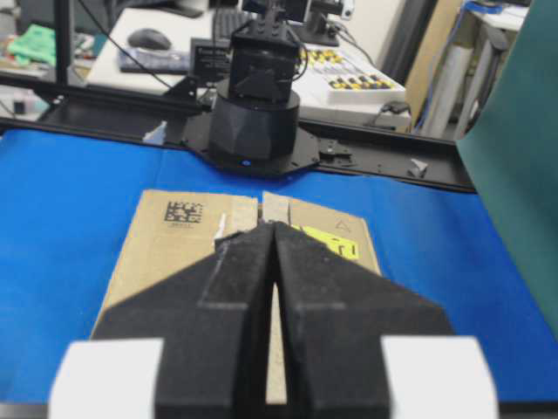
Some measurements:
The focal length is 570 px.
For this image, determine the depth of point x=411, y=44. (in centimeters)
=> Approx. 259.6 centimeters.
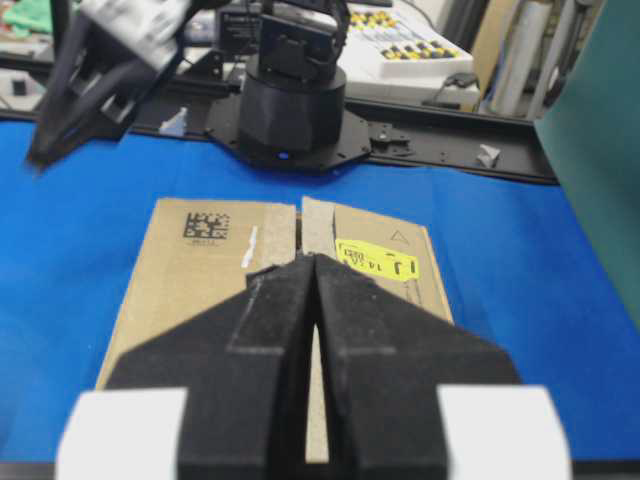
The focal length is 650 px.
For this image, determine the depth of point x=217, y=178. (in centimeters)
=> Approx. 72.9 centimeters.
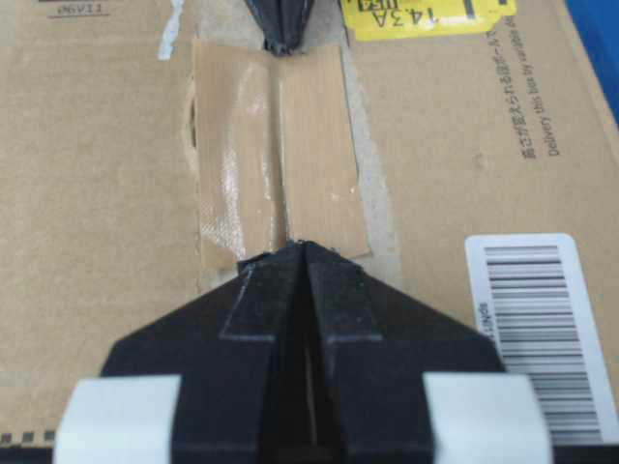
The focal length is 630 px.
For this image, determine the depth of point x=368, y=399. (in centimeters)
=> Approx. 8.3 centimeters.
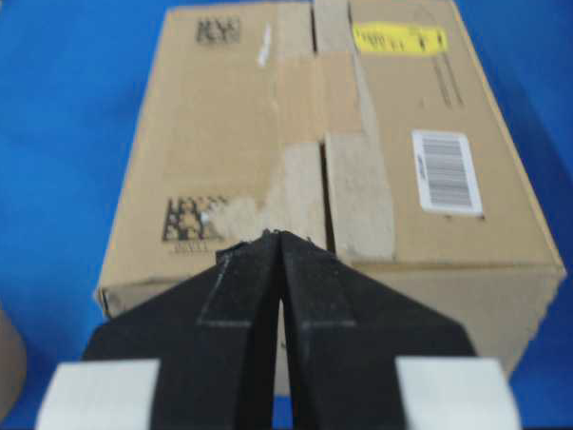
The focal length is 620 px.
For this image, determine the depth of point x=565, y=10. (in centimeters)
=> Approx. 63.1 centimeters.
